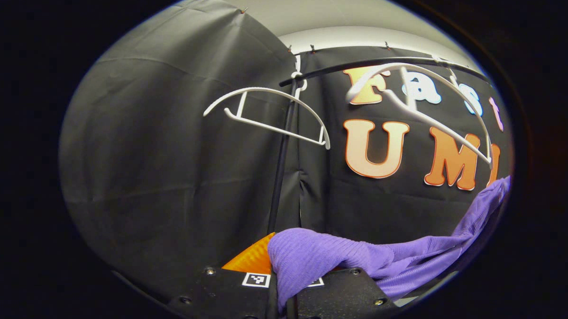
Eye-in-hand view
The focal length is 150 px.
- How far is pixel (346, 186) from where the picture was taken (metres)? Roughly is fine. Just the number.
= 0.70
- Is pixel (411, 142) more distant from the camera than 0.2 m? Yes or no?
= yes
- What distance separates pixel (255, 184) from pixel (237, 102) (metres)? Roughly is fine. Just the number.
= 0.37
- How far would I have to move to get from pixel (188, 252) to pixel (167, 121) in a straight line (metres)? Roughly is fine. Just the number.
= 0.45
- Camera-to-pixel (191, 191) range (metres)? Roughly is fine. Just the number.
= 0.37
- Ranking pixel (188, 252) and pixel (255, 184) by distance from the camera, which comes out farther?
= pixel (255, 184)
